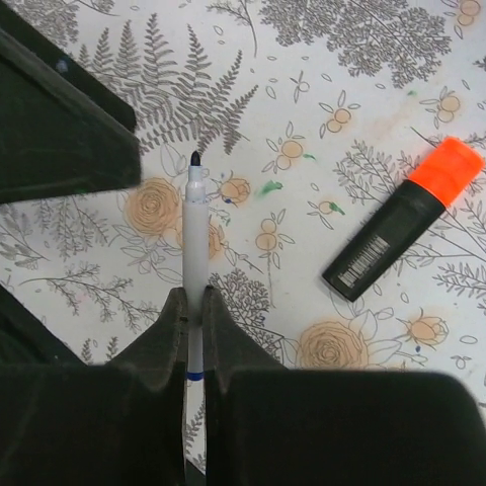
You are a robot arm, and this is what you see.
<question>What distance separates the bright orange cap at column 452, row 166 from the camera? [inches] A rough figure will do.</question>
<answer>8 in</answer>
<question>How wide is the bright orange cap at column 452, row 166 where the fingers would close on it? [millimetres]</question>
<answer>33 mm</answer>
